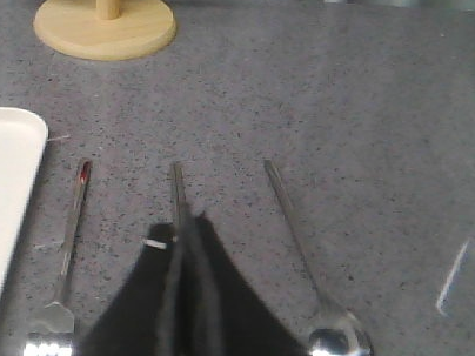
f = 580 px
Would a block dropped immediately to the image-right of the spoon near (339, 344) crowd the space between the spoon near (339, 344) and the fork near (49, 347)?
Answer: No
Which sits closer to the frame's right border: the spoon near (339, 344) or the fork near (49, 347)?
Answer: The spoon
